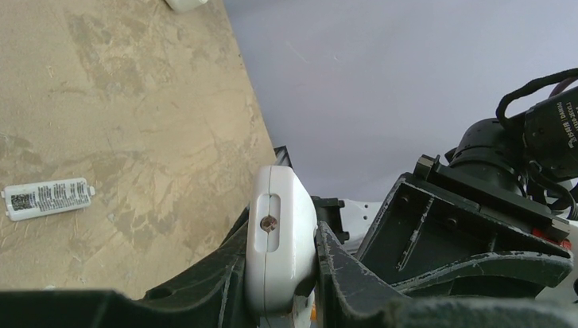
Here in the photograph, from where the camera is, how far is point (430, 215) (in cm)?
19.9

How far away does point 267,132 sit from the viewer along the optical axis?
2.388 feet

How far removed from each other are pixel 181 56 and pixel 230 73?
147 millimetres

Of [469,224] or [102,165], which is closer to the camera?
[469,224]

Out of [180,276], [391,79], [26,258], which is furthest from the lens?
[391,79]

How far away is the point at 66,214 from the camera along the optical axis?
0.271 m

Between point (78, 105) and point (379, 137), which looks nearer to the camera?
point (78, 105)

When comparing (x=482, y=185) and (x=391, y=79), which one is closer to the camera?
(x=482, y=185)

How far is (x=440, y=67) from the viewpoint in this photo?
26.44 inches

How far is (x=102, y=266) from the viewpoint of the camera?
29.0cm

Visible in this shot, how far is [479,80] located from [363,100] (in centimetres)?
23.3

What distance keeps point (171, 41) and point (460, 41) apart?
53.0 centimetres

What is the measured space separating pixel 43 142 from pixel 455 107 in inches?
27.31

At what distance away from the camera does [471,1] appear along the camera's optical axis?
24.34 inches

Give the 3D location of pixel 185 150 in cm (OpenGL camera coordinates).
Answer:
(-13.0, 1.8, -43.9)

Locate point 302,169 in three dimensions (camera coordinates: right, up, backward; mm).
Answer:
(34, -14, -817)

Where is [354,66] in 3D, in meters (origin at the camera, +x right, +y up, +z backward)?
(0.138, 0.202, -0.704)

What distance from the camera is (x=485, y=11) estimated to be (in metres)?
0.620

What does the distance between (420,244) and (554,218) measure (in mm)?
76

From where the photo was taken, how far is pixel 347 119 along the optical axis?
0.750 meters

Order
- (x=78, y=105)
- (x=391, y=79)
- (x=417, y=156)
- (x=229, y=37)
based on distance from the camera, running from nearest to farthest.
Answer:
(x=78, y=105) < (x=229, y=37) < (x=391, y=79) < (x=417, y=156)

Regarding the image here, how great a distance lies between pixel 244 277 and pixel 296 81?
67.7cm

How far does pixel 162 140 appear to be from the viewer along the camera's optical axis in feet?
1.313
